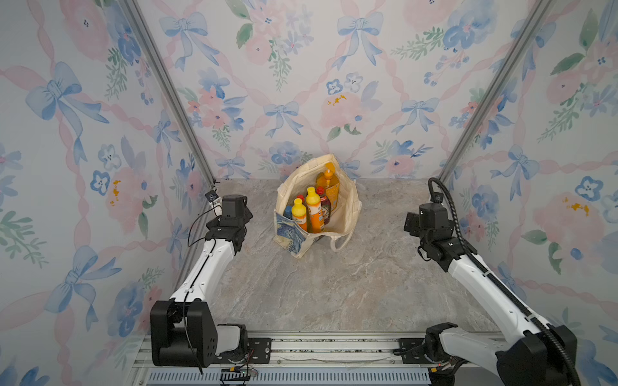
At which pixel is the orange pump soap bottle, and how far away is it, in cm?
(330, 182), 100.0 cm
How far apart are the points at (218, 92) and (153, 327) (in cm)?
82.9
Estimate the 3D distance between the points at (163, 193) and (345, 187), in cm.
68.6
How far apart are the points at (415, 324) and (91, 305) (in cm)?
92.9
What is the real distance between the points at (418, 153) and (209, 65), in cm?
95.6
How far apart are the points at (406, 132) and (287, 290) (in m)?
0.834
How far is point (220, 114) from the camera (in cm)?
99.3
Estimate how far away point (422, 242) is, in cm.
64.6
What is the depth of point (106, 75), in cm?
62.8
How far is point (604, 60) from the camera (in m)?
0.567
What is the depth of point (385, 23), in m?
0.768
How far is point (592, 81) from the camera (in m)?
0.594
